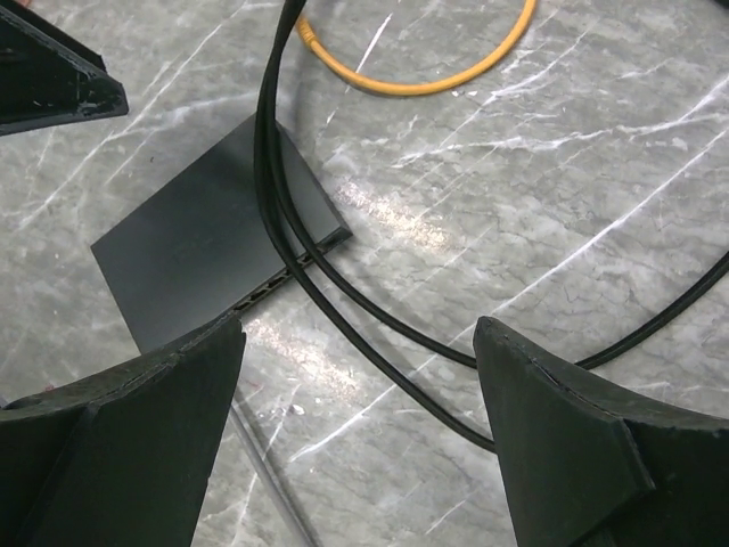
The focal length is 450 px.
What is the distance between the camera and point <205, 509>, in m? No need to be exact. 0.30 m.
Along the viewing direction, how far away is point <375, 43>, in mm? Depth: 304 mm.
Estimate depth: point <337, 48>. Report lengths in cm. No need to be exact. I'd say 31 cm.
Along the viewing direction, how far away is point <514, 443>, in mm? Its depth is about 108 mm.
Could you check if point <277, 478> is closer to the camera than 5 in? No
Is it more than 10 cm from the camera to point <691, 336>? Yes
